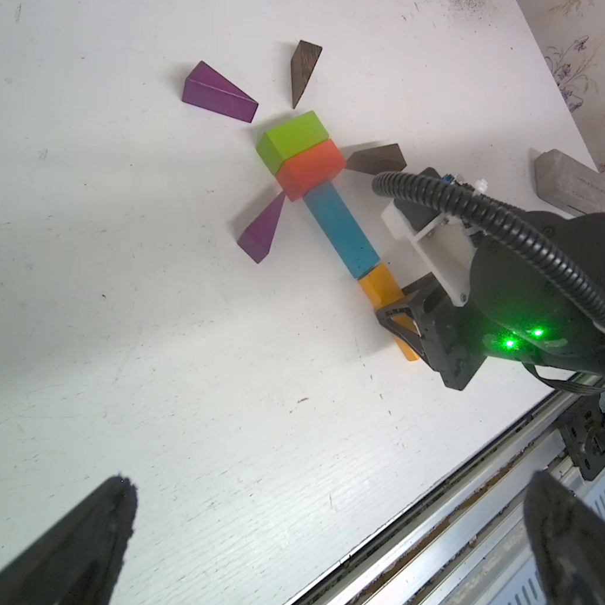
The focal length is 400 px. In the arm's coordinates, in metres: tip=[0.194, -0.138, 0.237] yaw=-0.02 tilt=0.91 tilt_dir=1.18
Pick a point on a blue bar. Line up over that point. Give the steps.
Blue bar: at (323, 200)
Spot straight below the gripper: (200, 449)
Gap right in the picture ≈ 0.089 m
Gap up in the picture ≈ 0.205 m
Picture right, in the arm's axes = (cos(yaw), sin(yaw)) = (cos(-0.02), sin(-0.02)) = (1.000, -0.020)
Picture up, in the arm's axes = (-sin(yaw), cos(yaw)) = (0.020, 1.000)
Move = gap right × picture right + gap up × picture up = 0.089 × (1.000, -0.020) + 0.205 × (0.020, 1.000) = (0.093, 0.203) m
New position = tip + move = (0.194, -0.138) + (0.093, 0.203) = (0.287, 0.065) m
Length of the move = √(0.093² + 0.203²) = 0.223 m
Lined up before the move (within 0.02 m)? 0.223 ≥ 0.02, so no
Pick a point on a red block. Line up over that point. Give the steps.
Red block: at (315, 166)
Spot straight below the gripper: (200, 449)
Gap right in the picture ≈ 0.074 m
Gap up in the picture ≈ 0.227 m
Picture right, in the arm's axes = (cos(yaw), sin(yaw)) = (cos(-0.02), sin(-0.02)) = (1.000, -0.020)
Picture up, in the arm's axes = (-sin(yaw), cos(yaw)) = (0.020, 1.000)
Move = gap right × picture right + gap up × picture up = 0.074 × (1.000, -0.020) + 0.227 × (0.020, 1.000) = (0.079, 0.226) m
New position = tip + move = (0.194, -0.138) + (0.079, 0.226) = (0.273, 0.088) m
Length of the move = √(0.079² + 0.226²) = 0.239 m
Lined up before the move (within 0.02 m)? 0.239 ≥ 0.02, so no
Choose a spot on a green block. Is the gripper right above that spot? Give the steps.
Green block: at (299, 134)
Spot straight below the gripper: (200, 449)
Gap right in the picture ≈ 0.058 m
Gap up in the picture ≈ 0.254 m
Picture right, in the arm's axes = (cos(yaw), sin(yaw)) = (cos(-0.02), sin(-0.02)) = (1.000, -0.020)
Picture up, in the arm's axes = (-sin(yaw), cos(yaw)) = (0.020, 1.000)
Move = gap right × picture right + gap up × picture up = 0.058 × (1.000, -0.020) + 0.254 × (0.020, 1.000) = (0.063, 0.253) m
New position = tip + move = (0.194, -0.138) + (0.063, 0.253) = (0.257, 0.115) m
Length of the move = √(0.063² + 0.253²) = 0.261 m
Lined up (within 0.02 m)? 0.261 ≥ 0.02, so no
